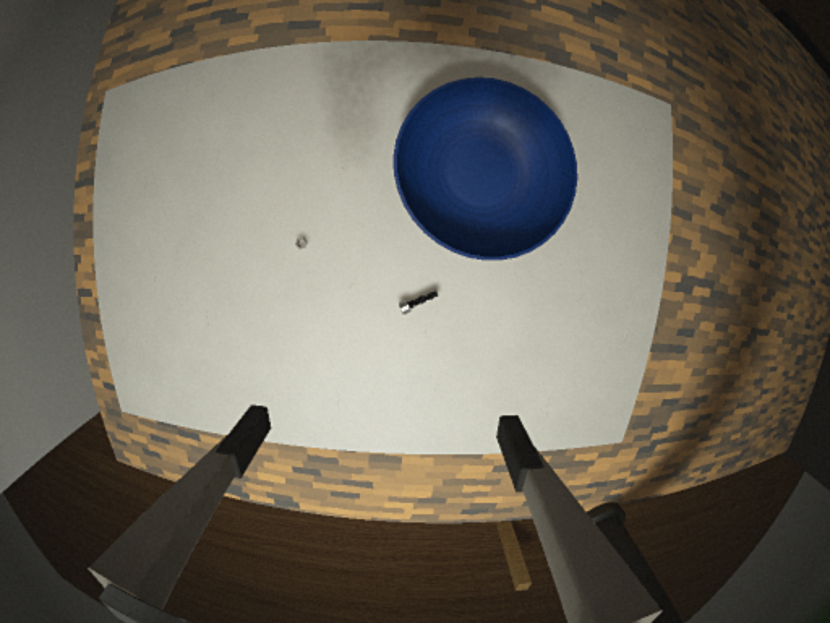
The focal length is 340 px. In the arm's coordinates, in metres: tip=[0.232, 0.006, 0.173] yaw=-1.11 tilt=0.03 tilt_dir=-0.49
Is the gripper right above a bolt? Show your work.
Bolt: at (412, 304)
Where the gripper would land: (393, 308)
Error right in the picture ≈ 0.017 m
Error up in the picture ≈ 0.006 m
Picture right, in the arm's axes = (cos(yaw), sin(yaw)) = (cos(-1.11), sin(-1.11)) = (0.445, -0.896)
Picture up, in the arm's axes = (-sin(yaw), cos(yaw)) = (0.896, 0.445)
Move = error right × picture right + error up × picture up = 0.017 × (0.445, -0.896) + 0.006 × (0.896, 0.445) = (0.013, -0.013) m
Goal = tip + move = (0.232, 0.006) + (0.013, -0.013) = (0.245, -0.007) m
Distance to move = √(0.013² + (-0.013)²) = 0.018 m
Lined up (within 0.02 m)? 0.018 < 0.02, so yes
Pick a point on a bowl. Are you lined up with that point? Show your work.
Bowl: at (485, 169)
Where the gripper would land: (393, 308)
Error right in the picture ≈ 0.080 m
Error up in the picture ≈ 0.130 m
Picture right, in the arm's axes = (cos(yaw), sin(yaw)) = (cos(-1.11), sin(-1.11)) = (0.445, -0.896)
Picture up, in the arm's axes = (-sin(yaw), cos(yaw)) = (0.896, 0.445)
Move = error right × picture right + error up × picture up = 0.080 × (0.445, -0.896) + 0.130 × (0.896, 0.445) = (0.152, -0.014) m
Goal = tip + move = (0.232, 0.006) + (0.152, -0.014) = (0.384, -0.008) m
Distance to move = √(0.152² + (-0.014)²) = 0.153 m
Lined up (within 0.02 m)? 0.153 ≥ 0.02, so no
